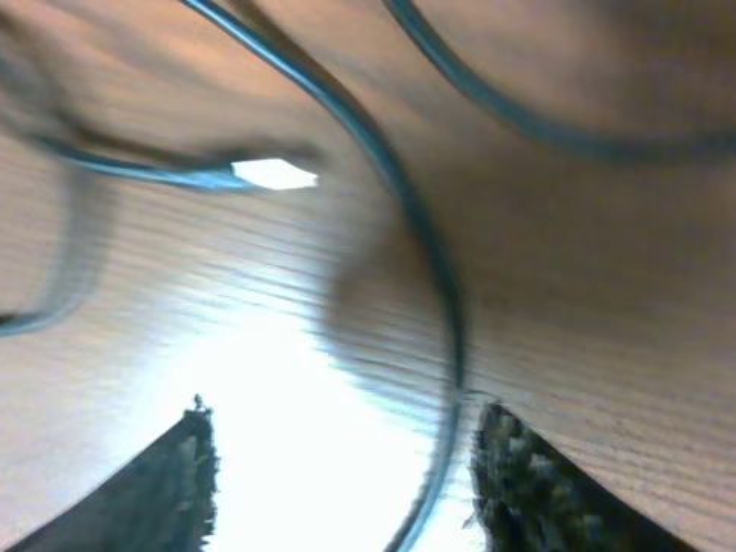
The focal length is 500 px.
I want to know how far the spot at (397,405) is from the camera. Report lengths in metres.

0.135 metres

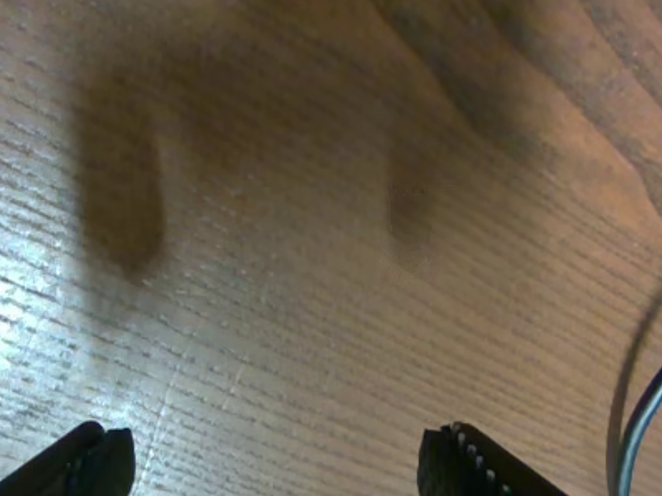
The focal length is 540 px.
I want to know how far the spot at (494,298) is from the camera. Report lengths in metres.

0.150 metres

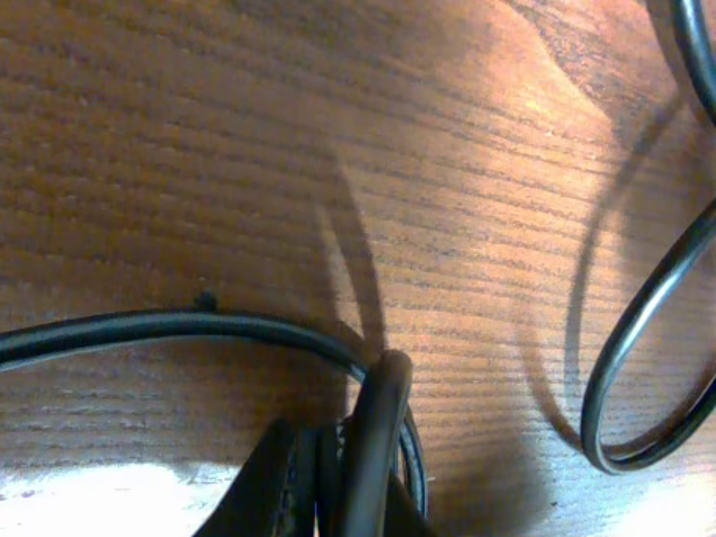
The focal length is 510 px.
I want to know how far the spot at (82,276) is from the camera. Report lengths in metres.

0.067 metres

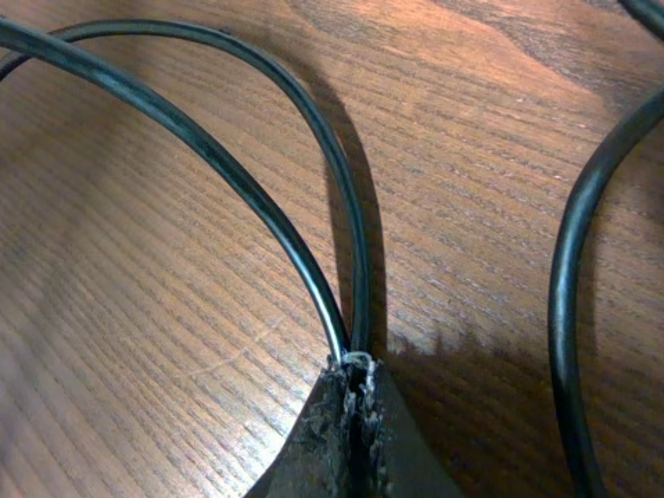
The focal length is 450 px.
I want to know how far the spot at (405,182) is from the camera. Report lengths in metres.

0.106 metres

